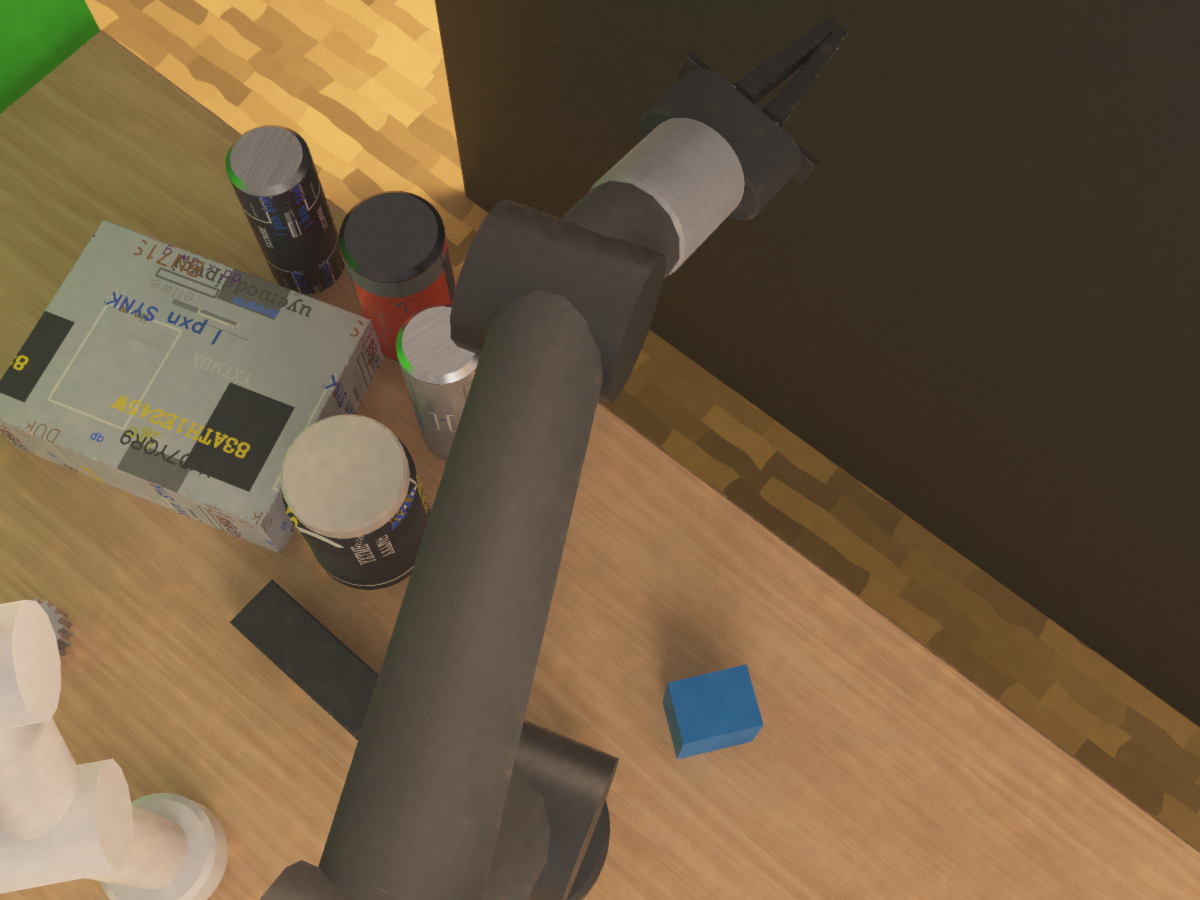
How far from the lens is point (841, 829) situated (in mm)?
785

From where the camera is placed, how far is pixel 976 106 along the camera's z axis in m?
0.955

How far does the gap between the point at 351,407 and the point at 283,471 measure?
0.135 meters

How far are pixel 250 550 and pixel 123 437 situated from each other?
10.8 centimetres

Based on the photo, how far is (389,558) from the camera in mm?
789

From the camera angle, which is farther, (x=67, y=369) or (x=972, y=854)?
(x=67, y=369)

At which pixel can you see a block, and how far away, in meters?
(712, 711), 0.753 meters

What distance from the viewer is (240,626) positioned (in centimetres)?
79.7

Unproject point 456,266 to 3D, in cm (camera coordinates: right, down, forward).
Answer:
(-18.8, -24.0, 168.9)

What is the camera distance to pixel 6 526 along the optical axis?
0.853m

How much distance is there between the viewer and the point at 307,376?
831 millimetres

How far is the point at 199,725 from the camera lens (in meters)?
0.805

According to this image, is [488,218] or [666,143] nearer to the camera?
[488,218]

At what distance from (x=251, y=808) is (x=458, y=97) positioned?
96.8 cm

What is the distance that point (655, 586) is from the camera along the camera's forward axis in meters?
0.842

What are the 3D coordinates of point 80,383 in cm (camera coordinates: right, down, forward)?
(-33.4, -4.3, 82.8)

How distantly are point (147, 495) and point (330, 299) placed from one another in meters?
0.188

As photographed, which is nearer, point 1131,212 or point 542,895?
point 542,895

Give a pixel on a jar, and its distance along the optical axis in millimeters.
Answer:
[355,500], 739 millimeters
